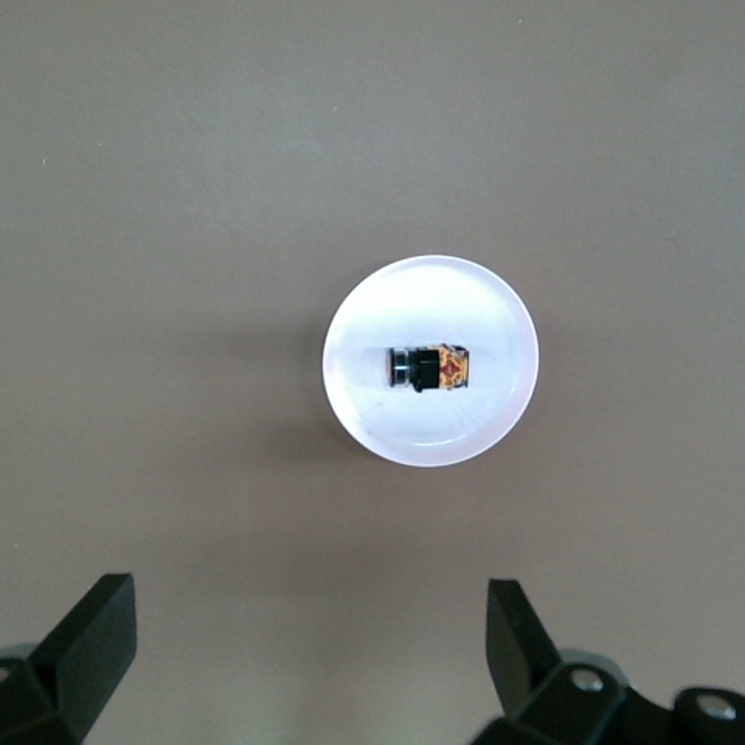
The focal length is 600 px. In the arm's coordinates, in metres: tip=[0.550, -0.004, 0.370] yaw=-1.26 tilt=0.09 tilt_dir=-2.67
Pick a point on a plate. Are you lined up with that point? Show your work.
Plate: at (422, 301)
Spot straight below the gripper: (333, 359)
Gap right in the picture ~ 0.079 m
Gap up in the picture ~ 0.048 m
Picture right, in the arm's axes = (cos(yaw), sin(yaw)) = (cos(-1.26), sin(-1.26)) = (0.306, -0.952)
Picture up, in the arm's axes = (-sin(yaw), cos(yaw)) = (0.952, 0.306)
Move = gap right * picture right + gap up * picture up = 0.079 * (0.306, -0.952) + 0.048 * (0.952, 0.306) = (0.070, -0.061) m
New position = tip + move = (0.550, -0.004) + (0.070, -0.061) = (0.620, -0.065) m
Distance to move = sqrt(0.070**2 + (-0.061)**2) = 0.093 m
Lined up (within 0.02 m)? 0.093 >= 0.02, so no
